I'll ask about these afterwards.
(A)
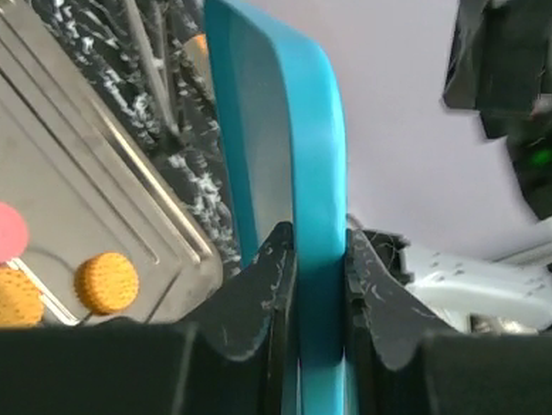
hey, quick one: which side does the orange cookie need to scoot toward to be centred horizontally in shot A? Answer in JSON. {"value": "right"}
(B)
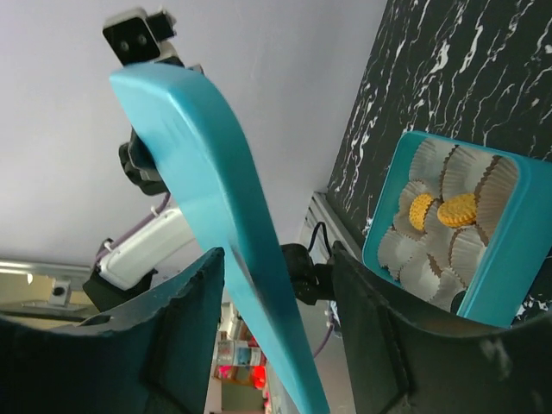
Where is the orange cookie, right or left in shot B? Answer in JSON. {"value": "right"}
